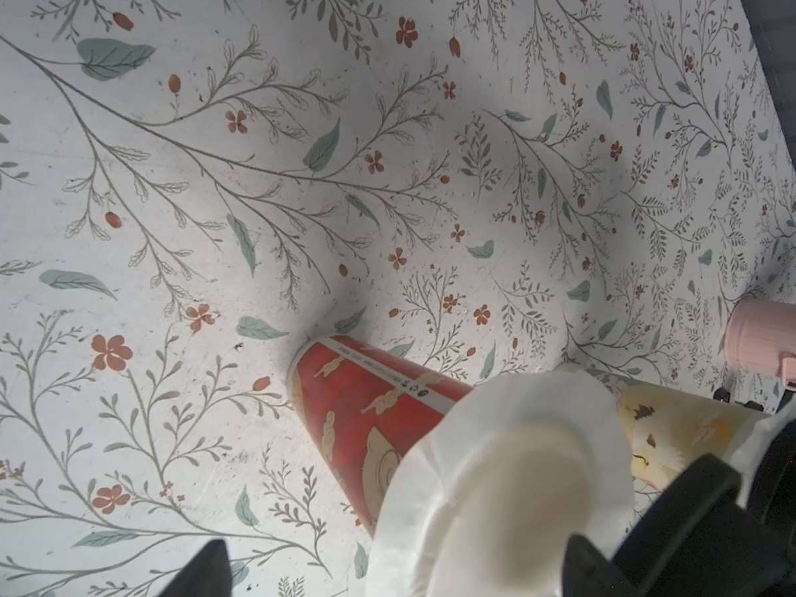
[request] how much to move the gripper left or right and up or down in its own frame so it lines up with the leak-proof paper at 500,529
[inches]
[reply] To center the leak-proof paper at 500,529 on the tool axis, the gripper moves 1.4 in to the right and 1.5 in down.
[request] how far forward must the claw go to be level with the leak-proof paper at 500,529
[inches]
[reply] Close to 1.4 in.
